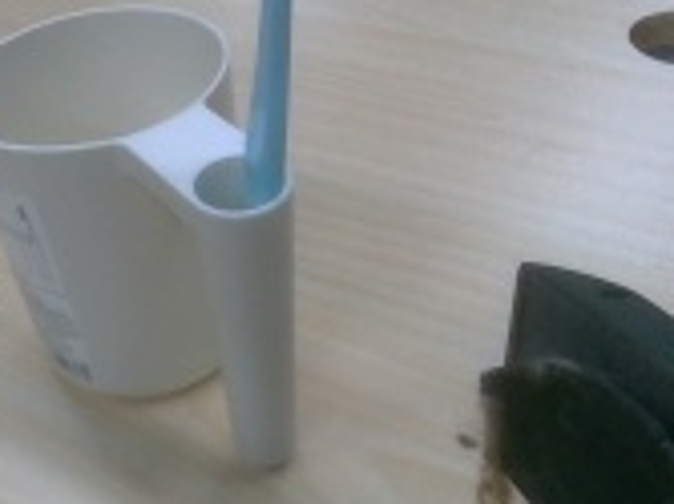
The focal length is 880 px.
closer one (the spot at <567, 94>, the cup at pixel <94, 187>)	the cup at pixel <94, 187>
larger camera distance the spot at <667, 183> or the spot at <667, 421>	the spot at <667, 183>
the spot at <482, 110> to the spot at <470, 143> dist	2.2 centimetres
